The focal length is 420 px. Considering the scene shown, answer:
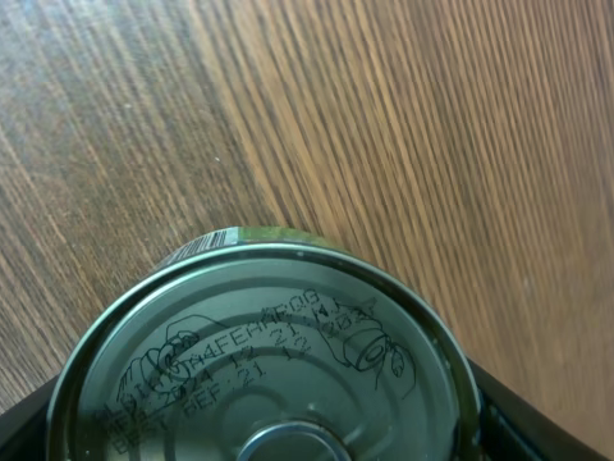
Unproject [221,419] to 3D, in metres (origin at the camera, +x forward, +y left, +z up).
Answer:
(0.075, 0.016, -0.035)

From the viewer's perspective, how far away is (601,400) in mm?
159

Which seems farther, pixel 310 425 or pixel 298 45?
pixel 298 45

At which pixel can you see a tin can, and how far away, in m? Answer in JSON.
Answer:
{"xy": [271, 359], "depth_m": 0.074}

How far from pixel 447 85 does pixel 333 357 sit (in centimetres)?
7.9

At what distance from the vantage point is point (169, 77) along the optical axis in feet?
0.295

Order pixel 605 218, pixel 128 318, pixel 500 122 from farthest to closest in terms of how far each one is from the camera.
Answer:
pixel 605 218
pixel 500 122
pixel 128 318

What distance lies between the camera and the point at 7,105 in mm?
80

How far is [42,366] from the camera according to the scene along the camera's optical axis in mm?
92

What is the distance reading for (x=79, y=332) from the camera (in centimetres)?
9.4

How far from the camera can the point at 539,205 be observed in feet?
0.431

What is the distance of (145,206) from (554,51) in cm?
12.0

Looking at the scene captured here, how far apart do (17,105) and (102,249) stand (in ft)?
0.114

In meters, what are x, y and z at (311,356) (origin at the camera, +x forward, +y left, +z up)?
(0.075, -0.001, -0.023)

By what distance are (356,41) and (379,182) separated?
36 mm

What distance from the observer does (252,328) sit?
73mm

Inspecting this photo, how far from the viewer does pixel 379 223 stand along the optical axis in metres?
0.114

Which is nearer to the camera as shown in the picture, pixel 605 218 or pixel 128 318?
pixel 128 318
